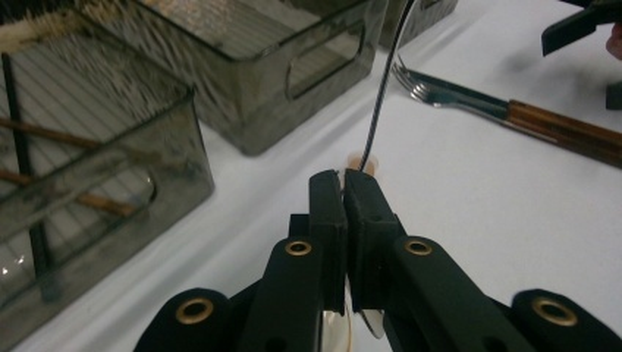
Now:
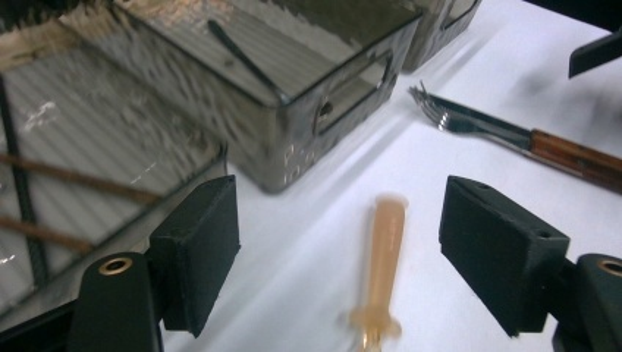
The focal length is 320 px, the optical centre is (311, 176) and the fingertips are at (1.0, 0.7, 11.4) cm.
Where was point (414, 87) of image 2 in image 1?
[394, 63]
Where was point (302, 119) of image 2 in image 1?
[272, 78]
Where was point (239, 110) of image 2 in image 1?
[213, 69]
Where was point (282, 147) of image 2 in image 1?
[254, 105]
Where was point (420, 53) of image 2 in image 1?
[400, 31]
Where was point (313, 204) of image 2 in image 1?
[289, 165]
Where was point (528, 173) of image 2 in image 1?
[504, 140]
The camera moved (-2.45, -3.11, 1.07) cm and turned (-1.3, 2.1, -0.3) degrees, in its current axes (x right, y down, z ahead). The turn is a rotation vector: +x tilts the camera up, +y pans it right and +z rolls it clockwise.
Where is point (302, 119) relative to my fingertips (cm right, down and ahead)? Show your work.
Match in image 1: (272, 78)
Lens distortion: small
Without the rotation = (272, 78) rotated by (1.3, -2.1, 0.3) degrees = (260, 69)
Parallax in y = 69 - 119 = -50 px
Pixels from centre = 69 - 176 = -107 px
Depth = (focal length * move down - pixels from centre * move ahead) / parallax = (320 * (-3.11) - (-107) * 1.07) / (-50) = (-995.2 - (-114.49)) / (-50) = -880.71 / (-50) = 17.6 cm
Right of the camera = (x - centre x) * depth / focal length = (302 - 311) * 17.6 / 320 = -0.5 cm
Down from the camera = (y - centre y) * depth / focal length = (119 - 176) * 17.6 / 320 = -3.1 cm
From the fingertips = (right, down, depth) - fingertips = (-0.5, -3.1, 17.6) - (1.0, 0.7, 11.4) = (-1.5, -3.8, 6.2) cm
Between the fingers? no
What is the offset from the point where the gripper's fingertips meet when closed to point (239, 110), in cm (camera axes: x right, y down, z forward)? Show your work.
Match in image 1: (213, 69)
Lens distortion: small
Without the rotation = (213, 69) rotated by (1.3, -2.1, 0.3) degrees = (200, 59)
Parallax in y = 59 - 110 = -51 px
Pixels from centre = 59 - 176 = -117 px
Depth = (focal length * move down - pixels from centre * move ahead) / parallax = (320 * (-3.11) - (-117) * 1.07) / (-51) = (-995.2 - (-125.19)) / (-51) = -870.01 / (-51) = 17.1 cm
Right of the camera = (x - centre x) * depth / focal length = (239 - 311) * 17.1 / 320 = -3.8 cm
Down from the camera = (y - centre y) * depth / focal length = (110 - 176) * 17.1 / 320 = -3.5 cm
From the fingertips = (right, down, depth) - fingertips = (-3.8, -3.5, 17.1) - (1.0, 0.7, 11.4) = (-4.8, -4.2, 5.7) cm
Between the fingers? no
